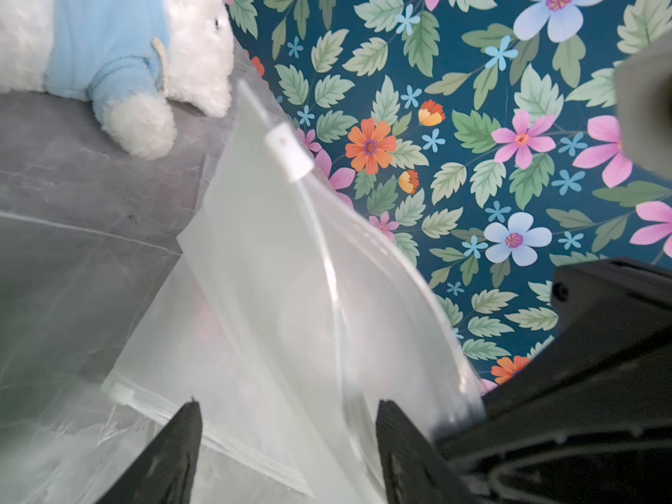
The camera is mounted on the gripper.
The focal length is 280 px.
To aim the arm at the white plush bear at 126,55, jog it 12.2 centimetres to the left and 11.6 centimetres up.
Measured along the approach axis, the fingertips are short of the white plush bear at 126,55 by 18.3 centimetres.
